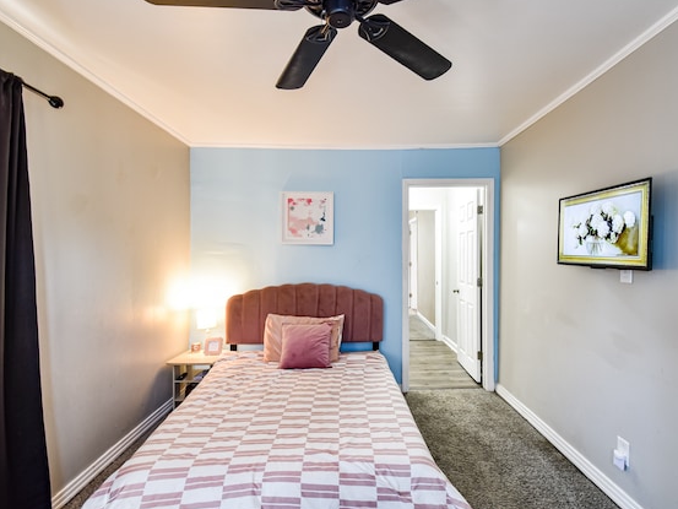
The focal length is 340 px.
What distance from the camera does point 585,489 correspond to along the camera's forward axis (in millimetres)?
1972

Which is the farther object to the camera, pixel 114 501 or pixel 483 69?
pixel 483 69

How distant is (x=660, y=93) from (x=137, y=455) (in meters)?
3.00

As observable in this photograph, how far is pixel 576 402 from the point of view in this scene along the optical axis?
7.29ft

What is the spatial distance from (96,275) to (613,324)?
10.3 ft

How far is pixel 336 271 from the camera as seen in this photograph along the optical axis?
3.42 meters

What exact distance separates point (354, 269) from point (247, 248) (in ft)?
3.57

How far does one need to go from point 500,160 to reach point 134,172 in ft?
10.6

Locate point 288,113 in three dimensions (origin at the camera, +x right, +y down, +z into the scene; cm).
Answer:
(-39, -110, 269)

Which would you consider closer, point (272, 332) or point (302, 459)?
point (302, 459)

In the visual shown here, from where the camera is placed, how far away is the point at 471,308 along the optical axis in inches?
151

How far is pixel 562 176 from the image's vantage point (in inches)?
94.1

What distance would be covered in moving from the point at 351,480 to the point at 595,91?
8.37 ft

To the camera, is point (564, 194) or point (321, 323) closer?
point (564, 194)

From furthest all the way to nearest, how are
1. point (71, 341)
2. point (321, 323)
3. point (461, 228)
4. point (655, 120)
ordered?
point (461, 228)
point (321, 323)
point (71, 341)
point (655, 120)

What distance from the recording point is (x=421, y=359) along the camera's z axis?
14.9ft

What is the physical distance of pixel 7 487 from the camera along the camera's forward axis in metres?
1.54

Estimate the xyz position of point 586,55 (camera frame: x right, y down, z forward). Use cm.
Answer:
(140, -112, 189)

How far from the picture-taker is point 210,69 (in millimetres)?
2090

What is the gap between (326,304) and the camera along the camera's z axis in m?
3.28

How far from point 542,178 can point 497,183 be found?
2.46 feet

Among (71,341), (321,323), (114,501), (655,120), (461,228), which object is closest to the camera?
(114,501)

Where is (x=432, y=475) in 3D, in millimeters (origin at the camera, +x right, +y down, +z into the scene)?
(386, 909, 1391)
